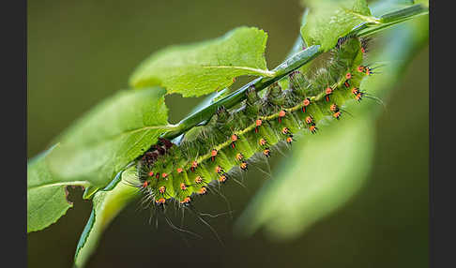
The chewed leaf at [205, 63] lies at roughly 13.5 cm from the camera.
